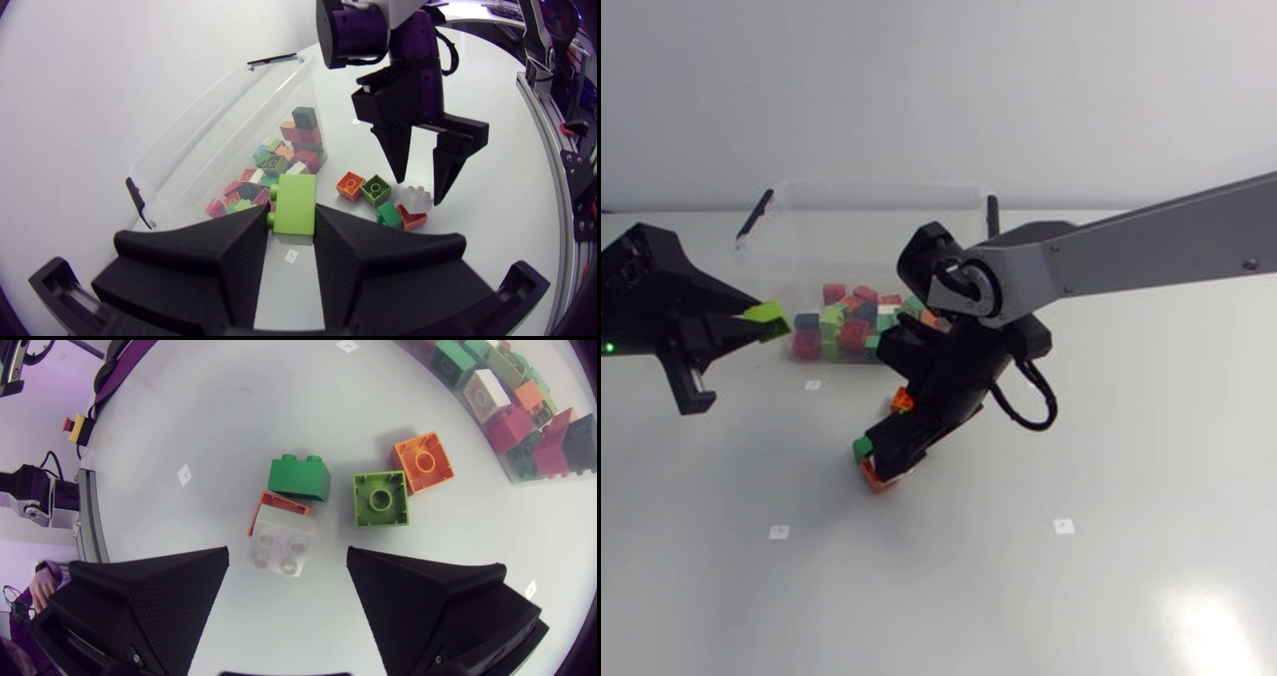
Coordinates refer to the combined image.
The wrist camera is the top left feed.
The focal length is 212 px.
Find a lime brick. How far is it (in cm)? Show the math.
Location: (297, 207)
Endpoints: (274, 203), (315, 205)
Size in pixels = √((315 − 274)² + (205 − 203)²) = 41 px
Physical size ≈ 2.0 cm
Depth = focal length × physical size ÷ size in pixels = 212 × 2.0 ÷ 41 = 10.3 cm
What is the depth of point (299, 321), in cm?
19.5
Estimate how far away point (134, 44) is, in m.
0.40
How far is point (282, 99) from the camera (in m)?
0.22
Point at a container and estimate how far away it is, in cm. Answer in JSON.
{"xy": [201, 148], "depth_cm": 33.8}
